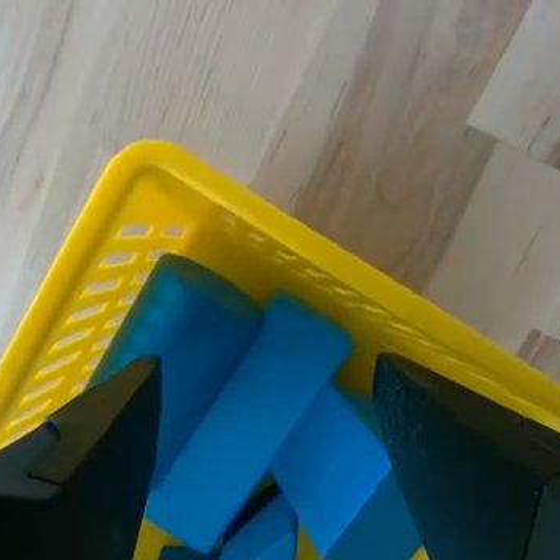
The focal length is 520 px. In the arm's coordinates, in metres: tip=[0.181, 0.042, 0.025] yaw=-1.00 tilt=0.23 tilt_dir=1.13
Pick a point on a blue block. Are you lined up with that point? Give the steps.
Blue block: pixel (299, 349)
Spot straight below the gripper: (278, 358)
Gap right in the picture ≈ 0.005 m
Gap up in the picture ≈ 0.003 m
Picture right, in the arm's axes = (cos(yaw), sin(yaw)) = (cos(-1.00), sin(-1.00)) = (0.540, -0.841)
Picture up, in the arm's axes = (-sin(yaw), cos(yaw)) = (0.841, 0.540)
Move = gap right · picture right + gap up · picture up = 0.005 · (0.540, -0.841) + 0.003 · (0.841, 0.540) = (0.005, -0.003) m
Goal = tip + move = (0.181, 0.042) + (0.005, -0.003) = (0.186, 0.039) m
Length of the move = √(0.005² + (-0.003)²) = 0.006 m
Lined up (within 0.02 m)? 0.006 < 0.02, so yes
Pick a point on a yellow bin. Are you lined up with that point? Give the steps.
Yellow bin: pixel (226, 236)
Spot straight below the gripper: (278, 358)
Gap right in the picture ≈ -0.016 m
Gap up in the picture ≈ 0.029 m
Picture right, in the arm's axes = (cos(yaw), sin(yaw)) = (cos(-1.00), sin(-1.00)) = (0.540, -0.841)
Picture up, in the arm's axes = (-sin(yaw), cos(yaw)) = (0.841, 0.540)
Move = gap right · picture right + gap up · picture up = -0.016 · (0.540, -0.841) + 0.029 · (0.841, 0.540) = (0.016, 0.029) m
Goal = tip + move = (0.181, 0.042) + (0.016, 0.029) = (0.197, 0.071) m
Length of the move = √(0.016² + 0.029²) = 0.033 m
Lined up (within 0.02 m)? 0.033 ≥ 0.02, so no
